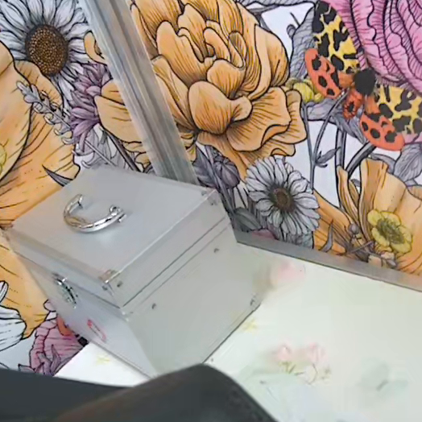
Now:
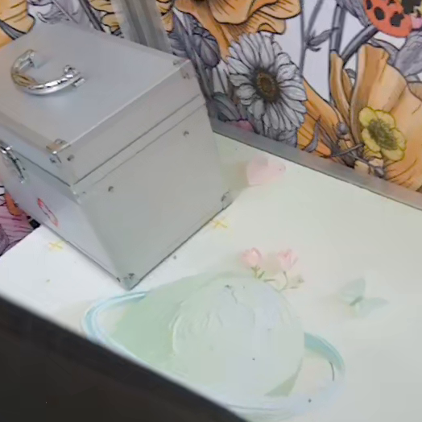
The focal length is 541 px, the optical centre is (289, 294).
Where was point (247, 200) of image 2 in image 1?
[273, 300]
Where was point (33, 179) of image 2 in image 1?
[85, 304]
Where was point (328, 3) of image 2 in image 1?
[330, 128]
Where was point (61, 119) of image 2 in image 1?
[109, 251]
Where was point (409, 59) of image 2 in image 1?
[405, 167]
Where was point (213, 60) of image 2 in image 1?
[233, 182]
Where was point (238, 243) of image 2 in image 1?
[269, 342]
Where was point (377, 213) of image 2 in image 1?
[393, 302]
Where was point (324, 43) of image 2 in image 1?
[330, 160]
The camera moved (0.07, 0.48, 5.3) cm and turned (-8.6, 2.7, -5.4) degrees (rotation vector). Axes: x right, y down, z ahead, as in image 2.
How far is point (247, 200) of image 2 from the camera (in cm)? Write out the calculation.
Same point in image 1: (273, 300)
Lens distortion: small, but non-square pixels can throw off triangulation
Estimated depth ≈ 62.6 cm
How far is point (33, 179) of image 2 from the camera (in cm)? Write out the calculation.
Same point in image 1: (85, 304)
Lens distortion: small, but non-square pixels can throw off triangulation
Estimated depth ≈ 54.2 cm
